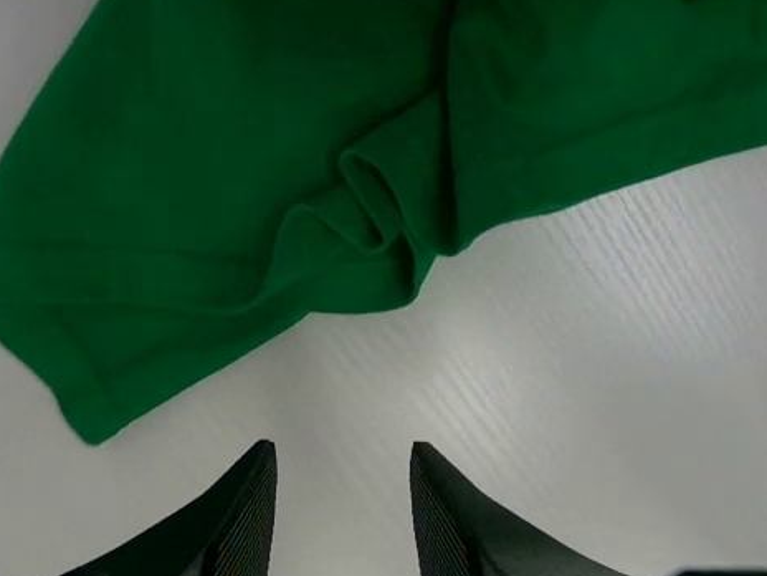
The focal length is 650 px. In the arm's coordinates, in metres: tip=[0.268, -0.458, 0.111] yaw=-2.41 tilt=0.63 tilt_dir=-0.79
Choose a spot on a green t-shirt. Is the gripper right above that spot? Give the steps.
Green t-shirt: pixel (245, 156)
Going straight down, the gripper lands at: (353, 368)
Offset right in the picture ≈ -0.035 m
Offset up in the picture ≈ 0.073 m
Picture right, in the arm's axes = (cos(yaw), sin(yaw)) = (cos(-2.41), sin(-2.41)) = (-0.744, -0.668)
Picture up, in the arm's axes = (-sin(yaw), cos(yaw)) = (0.668, -0.744)
Move = offset right × picture right + offset up × picture up = -0.035 × (-0.744, -0.668) + 0.073 × (0.668, -0.744) = (0.075, -0.031) m
Target = tip + move = (0.268, -0.458) + (0.075, -0.031) = (0.343, -0.489) m
Length of the move = √(0.075² + (-0.031)²) = 0.081 m
Lined up (within 0.02 m)? 0.081 ≥ 0.02, so no
